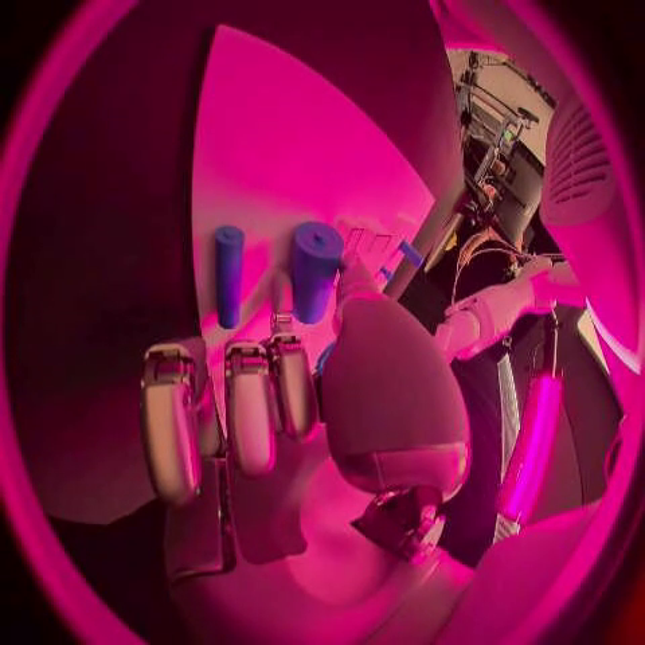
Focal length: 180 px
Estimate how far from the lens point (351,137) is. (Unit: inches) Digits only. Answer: 3.7
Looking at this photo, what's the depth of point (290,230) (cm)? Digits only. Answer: 11.2
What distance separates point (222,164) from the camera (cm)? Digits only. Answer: 6.0
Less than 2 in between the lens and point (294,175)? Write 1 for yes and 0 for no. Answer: 0
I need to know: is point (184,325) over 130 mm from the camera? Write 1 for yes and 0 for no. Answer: 0
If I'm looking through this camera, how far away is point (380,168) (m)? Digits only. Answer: 0.131
